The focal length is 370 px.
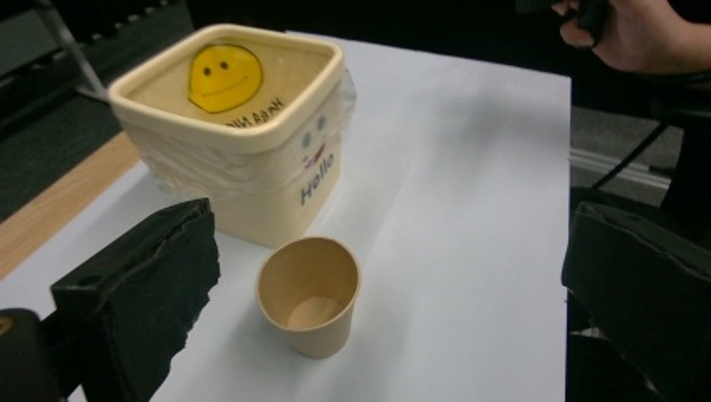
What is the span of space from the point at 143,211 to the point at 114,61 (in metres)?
2.050

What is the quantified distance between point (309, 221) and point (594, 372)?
28.1 centimetres

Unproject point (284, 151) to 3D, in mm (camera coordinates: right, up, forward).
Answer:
(-55, 38, 280)

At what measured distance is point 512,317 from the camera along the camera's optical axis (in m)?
0.314

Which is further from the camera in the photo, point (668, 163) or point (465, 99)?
point (668, 163)

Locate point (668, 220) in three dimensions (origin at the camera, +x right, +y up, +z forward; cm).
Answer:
(34.6, -2.1, 40.0)

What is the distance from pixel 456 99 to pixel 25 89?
2214 millimetres

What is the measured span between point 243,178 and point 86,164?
13.64 inches

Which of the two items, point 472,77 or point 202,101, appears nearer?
point 202,101

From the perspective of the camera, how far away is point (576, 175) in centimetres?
127.5

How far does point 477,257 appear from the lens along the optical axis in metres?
0.356

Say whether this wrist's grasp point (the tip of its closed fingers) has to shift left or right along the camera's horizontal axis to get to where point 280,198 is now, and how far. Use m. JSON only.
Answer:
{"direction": "left", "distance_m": 0.073}

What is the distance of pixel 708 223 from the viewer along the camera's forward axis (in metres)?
0.457

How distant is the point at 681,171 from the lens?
1.520 ft

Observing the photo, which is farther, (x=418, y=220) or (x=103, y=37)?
(x=103, y=37)

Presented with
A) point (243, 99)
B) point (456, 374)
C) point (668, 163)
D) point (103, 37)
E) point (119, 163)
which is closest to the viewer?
point (456, 374)

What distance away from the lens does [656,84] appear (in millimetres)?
420

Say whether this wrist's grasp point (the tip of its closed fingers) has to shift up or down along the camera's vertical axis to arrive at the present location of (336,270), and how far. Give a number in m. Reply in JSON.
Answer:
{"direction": "down", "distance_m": 0.048}

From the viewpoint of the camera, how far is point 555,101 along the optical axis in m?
0.526

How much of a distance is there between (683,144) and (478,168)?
271mm

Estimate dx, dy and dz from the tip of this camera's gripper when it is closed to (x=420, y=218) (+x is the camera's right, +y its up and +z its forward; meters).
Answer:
(0.059, -0.011, 0.275)

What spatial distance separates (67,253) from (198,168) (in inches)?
7.88

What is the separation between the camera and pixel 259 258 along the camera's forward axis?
0.359 m

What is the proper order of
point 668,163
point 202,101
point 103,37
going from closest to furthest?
1. point 202,101
2. point 668,163
3. point 103,37

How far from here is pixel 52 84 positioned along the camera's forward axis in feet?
5.938

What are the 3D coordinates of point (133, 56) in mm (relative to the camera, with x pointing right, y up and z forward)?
(-1232, 807, 2001)

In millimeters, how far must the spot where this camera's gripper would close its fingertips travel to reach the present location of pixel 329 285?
212
